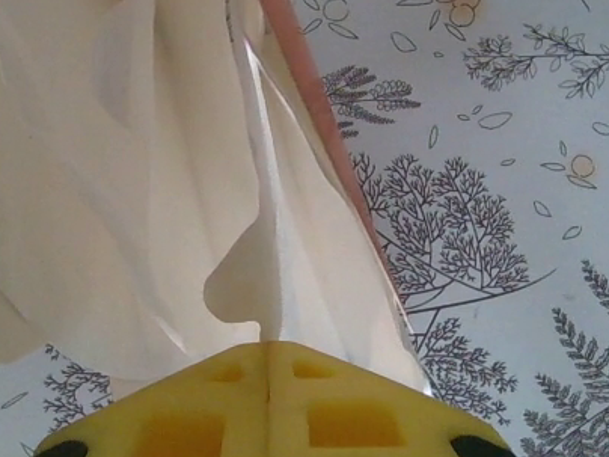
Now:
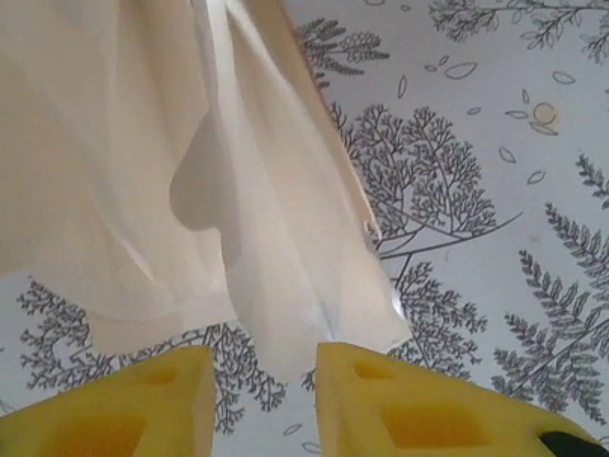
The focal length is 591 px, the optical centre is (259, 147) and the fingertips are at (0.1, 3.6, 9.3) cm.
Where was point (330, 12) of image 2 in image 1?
[361, 59]
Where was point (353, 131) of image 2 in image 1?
[381, 182]
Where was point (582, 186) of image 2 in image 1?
out of view
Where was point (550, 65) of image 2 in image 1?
[590, 115]
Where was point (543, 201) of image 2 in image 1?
[579, 257]
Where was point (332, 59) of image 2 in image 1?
[361, 108]
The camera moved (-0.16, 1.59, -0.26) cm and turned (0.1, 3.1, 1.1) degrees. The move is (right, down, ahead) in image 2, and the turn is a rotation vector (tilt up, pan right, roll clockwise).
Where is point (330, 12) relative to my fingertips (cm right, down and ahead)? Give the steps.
Same point in image 1: (361, 59)
Lens distortion: small
With the camera's turn undone = (361, 59) rotated by (-0.1, -3.1, -1.1) degrees = (327, 59)
Parallax in y = 59 - 12 = 47 px
Pixels from centre = 59 - 147 = -88 px
Depth = (focal length · move down - pixels from centre · move ahead) / parallax = (591 · 1.59 - (-88) · (-0.26)) / 47 = (939.69 - 22.88) / 47 = 916.81 / 47 = 19.5 cm
Right of the camera = (x - centre x) · depth / focal length = (330 - 259) · 19.5 / 591 = 2.3 cm
Down from the camera = (y - centre y) · depth / focal length = (12 - 147) · 19.5 / 591 = -4.5 cm
From the fingertips = (right, down, depth) - fingertips = (2.3, -4.5, 19.5) - (0.1, 3.6, 9.3) = (2.2, -8.1, 10.2) cm
Is that point where the fingertips would close? no
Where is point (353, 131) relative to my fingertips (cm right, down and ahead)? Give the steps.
Same point in image 1: (381, 182)
Lens distortion: small
With the camera's turn undone = (381, 182) rotated by (-0.1, -3.1, -1.1) degrees = (349, 181)
Parallax in y = 181 - 131 = 50 px
Pixels from centre = 181 - 147 = 34 px
Depth = (focal length · move down - pixels from centre · move ahead) / parallax = (591 · 1.59 - 34 · (-0.26)) / 50 = (939.69 - (-8.84)) / 50 = 948.53 / 50 = 19.0 cm
Right of the camera = (x - centre x) · depth / focal length = (353 - 259) · 19.0 / 591 = 3.0 cm
Down from the camera = (y - centre y) · depth / focal length = (131 - 147) · 19.0 / 591 = -0.5 cm
From the fingertips = (right, down, depth) - fingertips = (3.0, -0.5, 19.0) - (0.1, 3.6, 9.3) = (2.9, -4.1, 9.7) cm
Is that point where the fingertips would close? no
